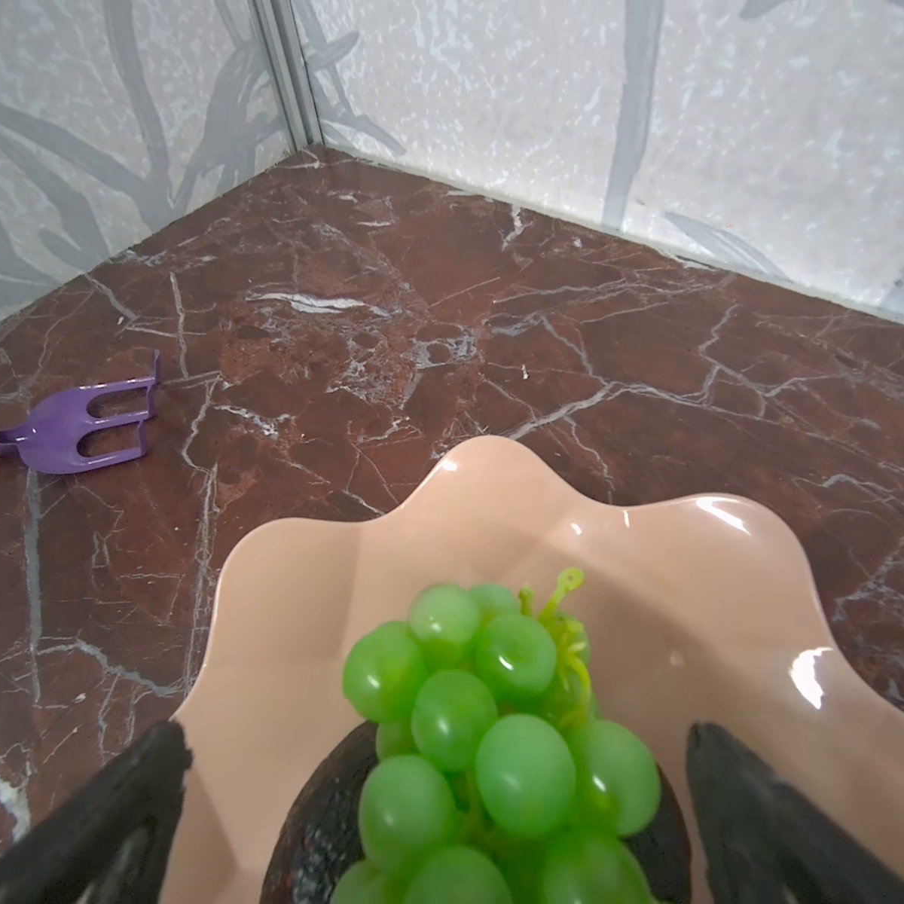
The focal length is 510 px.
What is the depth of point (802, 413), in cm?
27.5
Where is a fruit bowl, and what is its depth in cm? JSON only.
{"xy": [702, 563], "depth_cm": 17.9}
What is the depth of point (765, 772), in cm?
7.7
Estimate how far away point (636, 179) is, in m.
0.400
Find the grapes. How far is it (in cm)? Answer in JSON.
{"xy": [506, 752], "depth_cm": 9.4}
